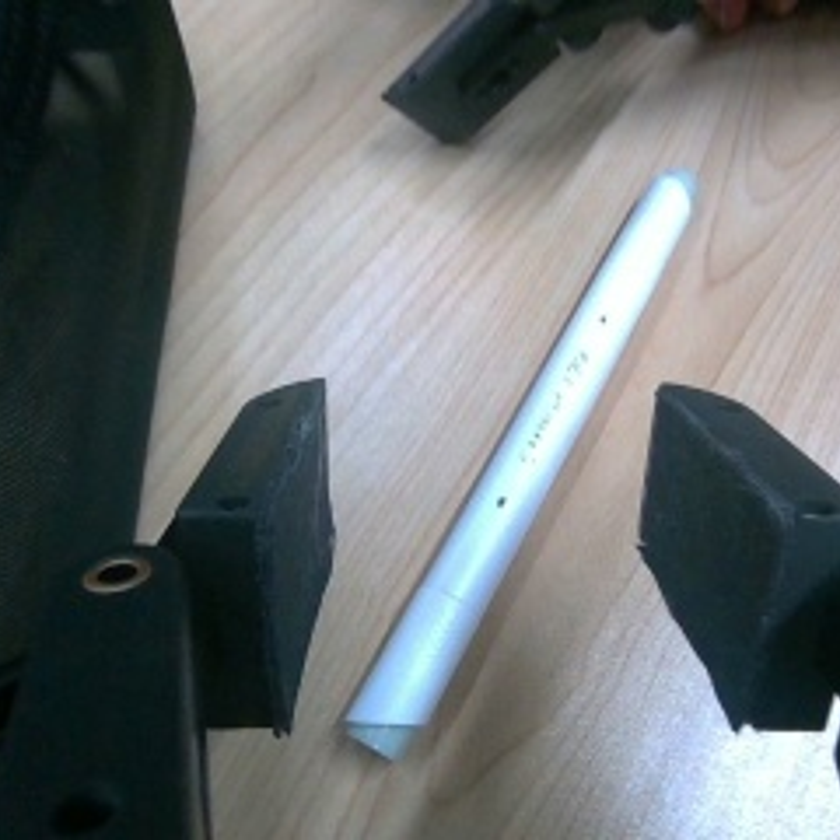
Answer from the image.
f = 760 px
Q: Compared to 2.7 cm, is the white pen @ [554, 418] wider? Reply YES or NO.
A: NO.
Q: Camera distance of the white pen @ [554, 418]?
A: 0.152 m.
